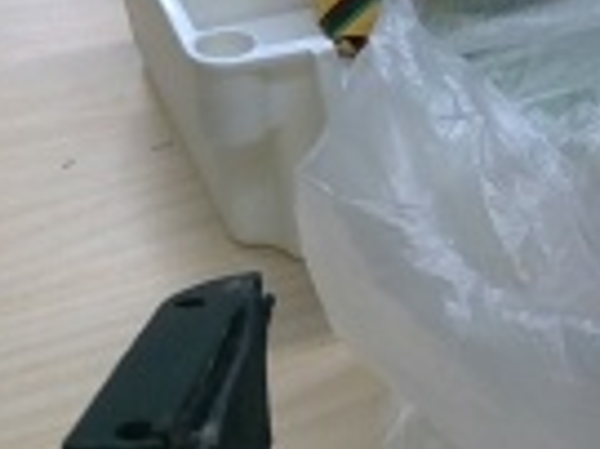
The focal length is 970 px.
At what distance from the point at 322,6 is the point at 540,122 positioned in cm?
20.8

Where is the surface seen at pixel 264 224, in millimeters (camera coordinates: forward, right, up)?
(296, -10, 0)

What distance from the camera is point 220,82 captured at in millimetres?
246

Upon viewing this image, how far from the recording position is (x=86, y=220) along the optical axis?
0.33 m

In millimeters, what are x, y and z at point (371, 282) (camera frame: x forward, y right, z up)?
(152, 12, -9)

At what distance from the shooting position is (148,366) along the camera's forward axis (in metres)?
0.09

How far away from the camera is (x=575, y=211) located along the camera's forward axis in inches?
7.02

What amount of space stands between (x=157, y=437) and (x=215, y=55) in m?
0.18

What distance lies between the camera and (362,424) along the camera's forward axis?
252mm

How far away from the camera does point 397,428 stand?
0.23 meters

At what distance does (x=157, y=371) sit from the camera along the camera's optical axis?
8.5 cm

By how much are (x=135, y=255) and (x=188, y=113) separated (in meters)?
0.05

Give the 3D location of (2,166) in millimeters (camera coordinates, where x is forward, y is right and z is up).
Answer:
(356, -103, 20)

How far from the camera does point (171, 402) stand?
7.8 centimetres

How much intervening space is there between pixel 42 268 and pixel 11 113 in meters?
0.10

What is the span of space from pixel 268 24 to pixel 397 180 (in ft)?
0.89

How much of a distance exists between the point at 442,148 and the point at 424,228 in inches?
0.82

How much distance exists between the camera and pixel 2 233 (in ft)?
1.07
